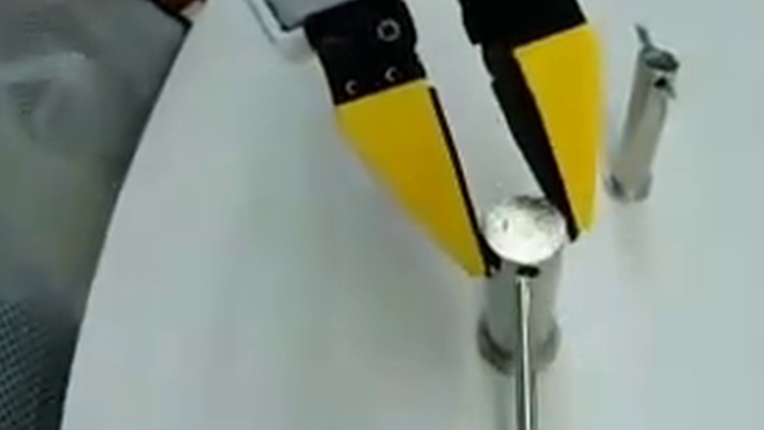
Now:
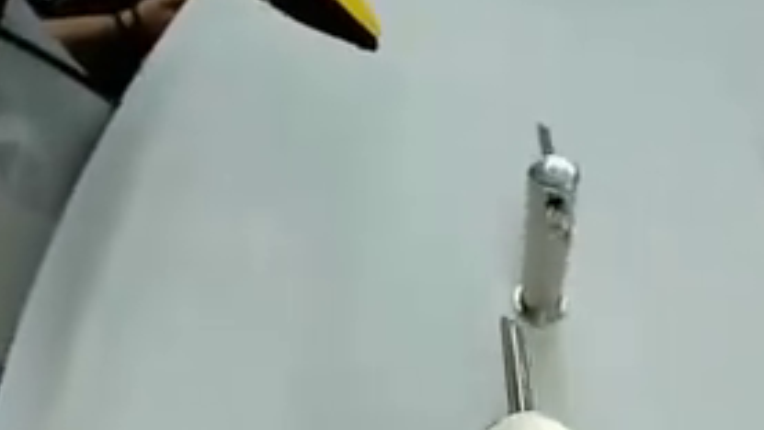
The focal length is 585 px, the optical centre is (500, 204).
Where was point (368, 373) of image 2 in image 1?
hidden
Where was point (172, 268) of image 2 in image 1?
[265, 167]
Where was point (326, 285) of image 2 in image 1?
hidden
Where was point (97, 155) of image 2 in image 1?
[171, 72]
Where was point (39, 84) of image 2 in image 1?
[110, 5]
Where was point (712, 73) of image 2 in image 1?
[752, 1]
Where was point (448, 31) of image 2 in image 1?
out of view
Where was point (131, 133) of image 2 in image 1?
[204, 51]
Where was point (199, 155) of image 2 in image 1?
[280, 66]
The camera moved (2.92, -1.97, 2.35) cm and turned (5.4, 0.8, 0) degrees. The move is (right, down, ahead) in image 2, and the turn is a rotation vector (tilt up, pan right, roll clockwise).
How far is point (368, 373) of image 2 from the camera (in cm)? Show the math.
Same point in image 1: hidden, so can't triangulate
Depth ≈ 18.0 cm
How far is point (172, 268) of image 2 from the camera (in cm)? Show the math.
Same point in image 1: (265, 167)
Lens distortion: too large to triangulate
Depth ≈ 20.6 cm
